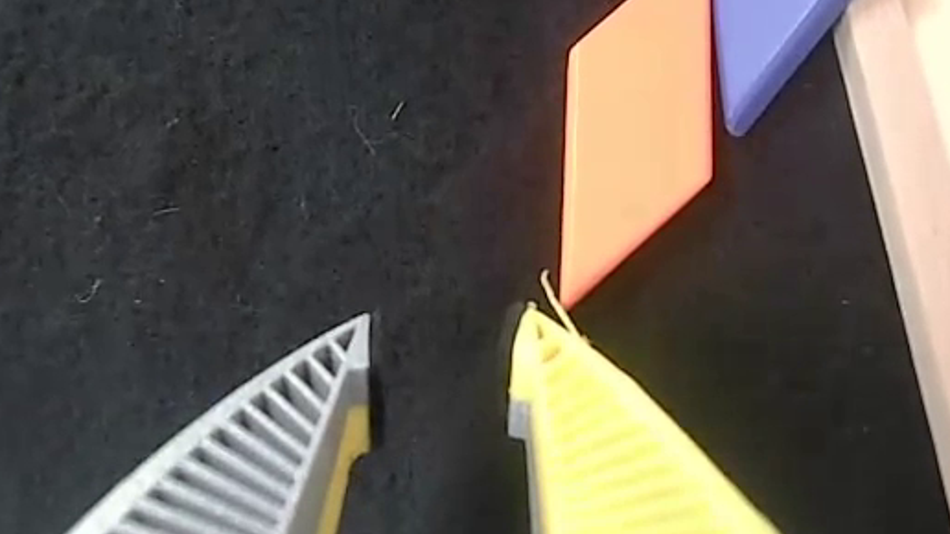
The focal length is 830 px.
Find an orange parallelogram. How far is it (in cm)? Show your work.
Position in the image: (637, 74)
Edge pixels: (568, 118), (711, 124)
Span in pixels = √((711 − 568)² + (124 − 118)²) = 143 px
Physical span ≈ 2.5 cm
Depth = focal length × physical span ÷ span in pixels = 830 × 2.5 ÷ 143 = 14.5 cm
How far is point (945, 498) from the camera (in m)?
0.13
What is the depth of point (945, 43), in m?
0.15
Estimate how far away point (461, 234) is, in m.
0.15
